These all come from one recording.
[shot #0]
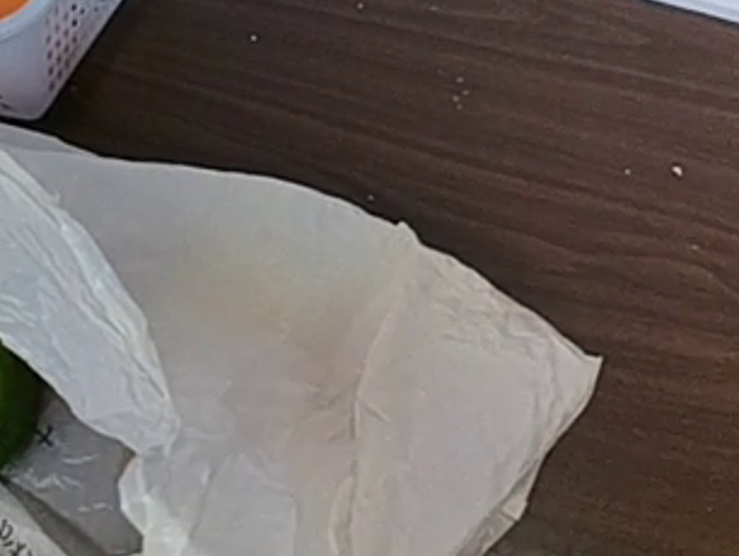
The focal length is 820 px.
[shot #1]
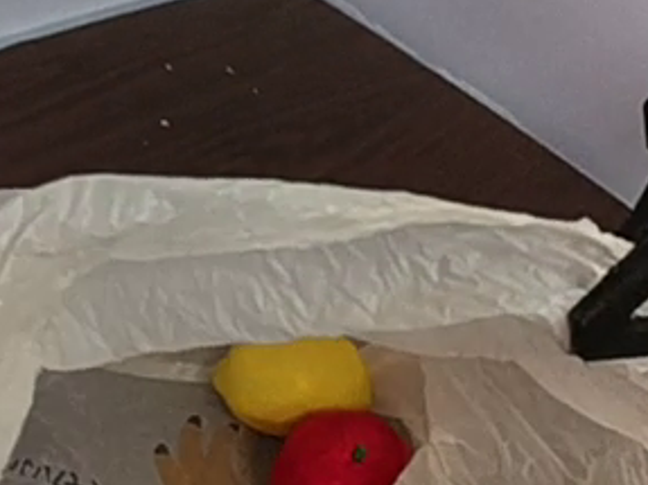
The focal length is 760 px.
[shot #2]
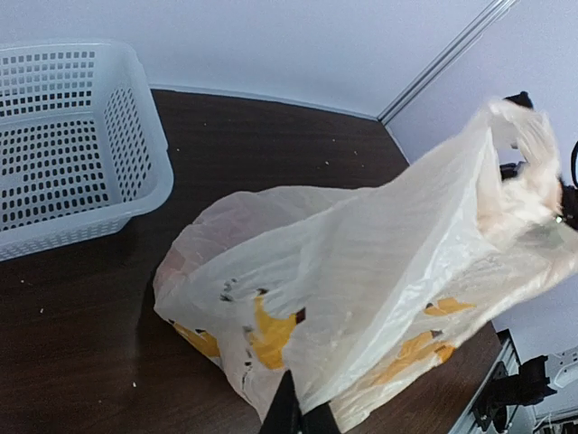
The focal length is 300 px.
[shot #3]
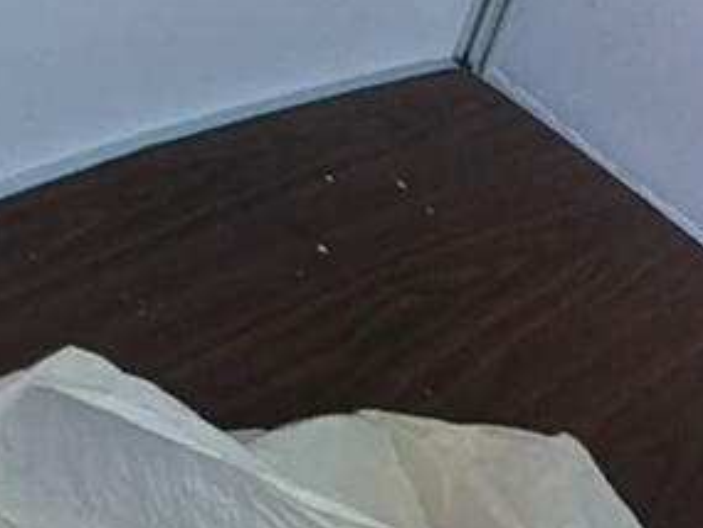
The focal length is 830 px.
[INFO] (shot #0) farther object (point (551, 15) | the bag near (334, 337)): point (551, 15)
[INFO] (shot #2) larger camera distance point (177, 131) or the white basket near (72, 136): point (177, 131)
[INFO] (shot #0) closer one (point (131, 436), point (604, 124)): point (131, 436)
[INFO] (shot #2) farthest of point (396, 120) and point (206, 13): point (396, 120)
